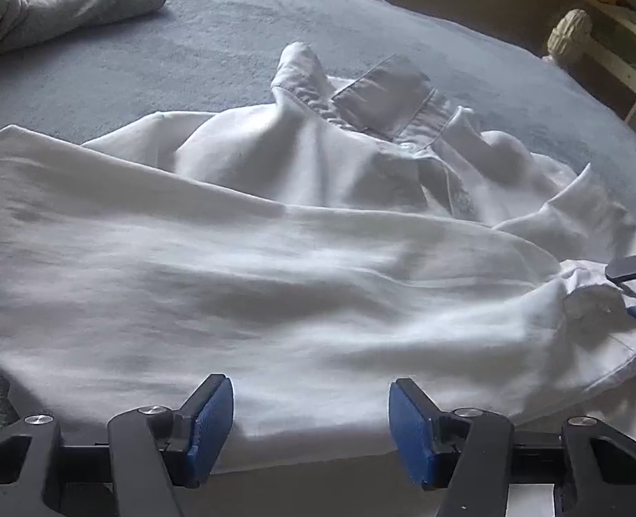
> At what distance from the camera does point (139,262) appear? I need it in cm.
17 cm.
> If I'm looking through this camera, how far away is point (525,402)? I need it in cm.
19 cm.
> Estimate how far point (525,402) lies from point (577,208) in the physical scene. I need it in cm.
24 cm.
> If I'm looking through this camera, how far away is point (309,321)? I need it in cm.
18 cm.
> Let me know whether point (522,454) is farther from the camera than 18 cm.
No.
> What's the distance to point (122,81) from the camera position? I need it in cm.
34 cm.
